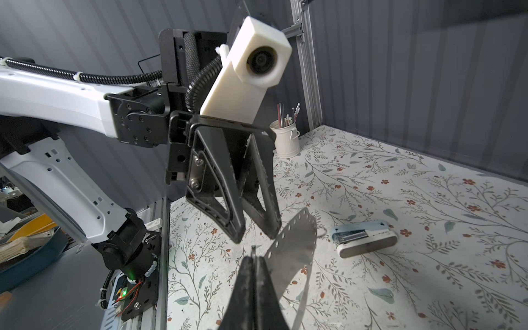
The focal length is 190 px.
Q1. I'd like the real length of the stapler, please. (in m) Use a full sentence.
A1. Physically, the stapler is about 0.096 metres in length.

Q2. Give the depth of the stapler relative to the camera. (in m) Use a full sentence.
A2. The stapler has a depth from the camera of 0.339 metres.

